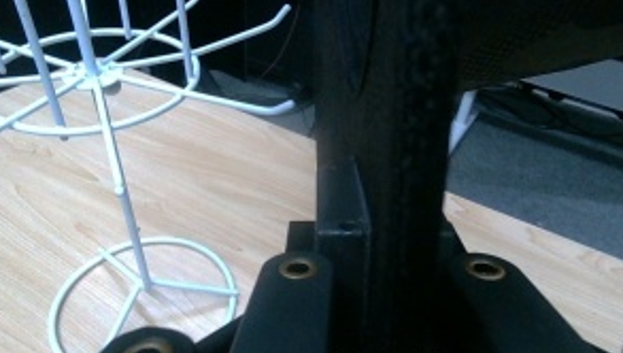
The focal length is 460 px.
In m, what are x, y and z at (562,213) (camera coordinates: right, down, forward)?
(0.799, 0.118, 1.452)

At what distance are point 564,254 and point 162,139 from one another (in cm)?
44.2

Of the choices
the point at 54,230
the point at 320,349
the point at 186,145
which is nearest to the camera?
the point at 320,349

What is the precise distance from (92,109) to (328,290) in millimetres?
579

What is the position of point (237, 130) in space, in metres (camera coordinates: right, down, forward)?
(-0.089, -0.055, 0.560)

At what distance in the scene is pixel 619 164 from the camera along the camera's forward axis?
169.7cm

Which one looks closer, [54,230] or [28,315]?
[28,315]

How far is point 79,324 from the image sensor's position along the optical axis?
343 mm

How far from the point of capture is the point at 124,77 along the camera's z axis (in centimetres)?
22.9

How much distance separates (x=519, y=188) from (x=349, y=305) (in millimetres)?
1614

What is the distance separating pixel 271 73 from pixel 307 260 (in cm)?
155.1

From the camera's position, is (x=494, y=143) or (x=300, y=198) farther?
(x=494, y=143)

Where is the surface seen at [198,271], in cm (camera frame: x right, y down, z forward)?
(-9.5, 8.0, 39.1)

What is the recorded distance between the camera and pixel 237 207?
17.96 inches

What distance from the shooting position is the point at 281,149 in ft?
1.769

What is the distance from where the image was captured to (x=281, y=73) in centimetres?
155.6

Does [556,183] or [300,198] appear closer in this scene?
[300,198]

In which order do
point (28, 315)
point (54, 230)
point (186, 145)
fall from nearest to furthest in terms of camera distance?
point (28, 315) < point (54, 230) < point (186, 145)

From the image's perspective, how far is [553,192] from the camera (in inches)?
60.35

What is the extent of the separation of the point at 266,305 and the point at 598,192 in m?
1.787

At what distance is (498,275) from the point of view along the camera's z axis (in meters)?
0.074

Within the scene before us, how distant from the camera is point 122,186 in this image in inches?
10.70

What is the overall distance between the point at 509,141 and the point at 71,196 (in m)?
1.652
